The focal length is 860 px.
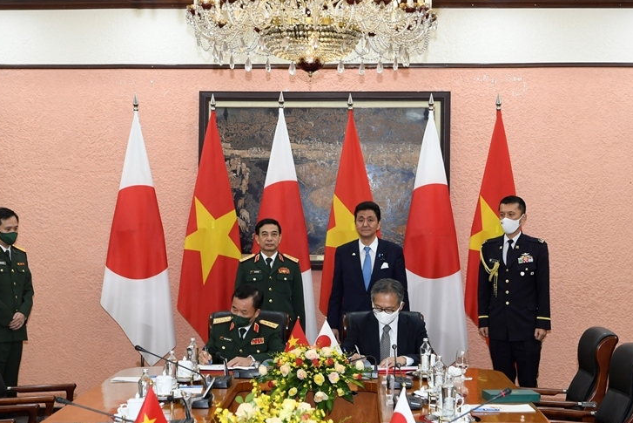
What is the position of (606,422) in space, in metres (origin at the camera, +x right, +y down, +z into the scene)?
(1.34, 0.98, 3.95)

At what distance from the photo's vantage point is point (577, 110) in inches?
246

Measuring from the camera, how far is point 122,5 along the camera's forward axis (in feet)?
21.0

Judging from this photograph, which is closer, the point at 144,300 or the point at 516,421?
the point at 516,421

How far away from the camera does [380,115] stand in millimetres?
6320

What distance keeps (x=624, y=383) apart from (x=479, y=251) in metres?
2.30

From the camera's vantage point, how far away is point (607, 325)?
20.6 ft

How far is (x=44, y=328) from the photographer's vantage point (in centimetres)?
643

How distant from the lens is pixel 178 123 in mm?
6388

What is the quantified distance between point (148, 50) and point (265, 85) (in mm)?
918

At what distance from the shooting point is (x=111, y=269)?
6094mm

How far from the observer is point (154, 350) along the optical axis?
607 cm

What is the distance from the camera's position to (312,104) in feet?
20.8

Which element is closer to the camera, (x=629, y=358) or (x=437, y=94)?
(x=629, y=358)

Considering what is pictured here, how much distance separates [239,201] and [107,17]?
1699 mm

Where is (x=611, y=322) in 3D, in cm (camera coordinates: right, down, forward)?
(216, 81, 625)

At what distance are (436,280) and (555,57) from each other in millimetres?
1877

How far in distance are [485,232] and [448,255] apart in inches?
12.7

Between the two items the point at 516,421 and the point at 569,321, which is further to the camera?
the point at 569,321

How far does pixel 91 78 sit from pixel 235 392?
10.7ft

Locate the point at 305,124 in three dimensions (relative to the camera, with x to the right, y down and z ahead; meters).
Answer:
(-0.08, -0.65, 6.35)
